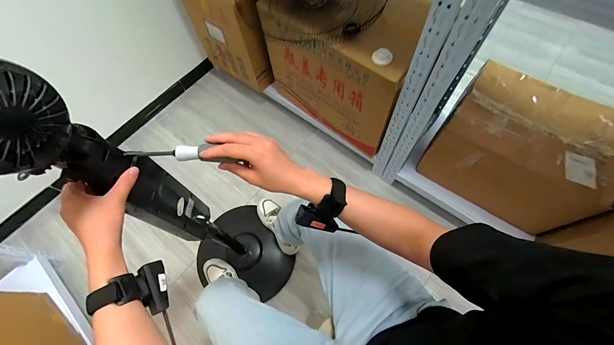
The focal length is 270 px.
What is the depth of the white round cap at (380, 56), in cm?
79.4
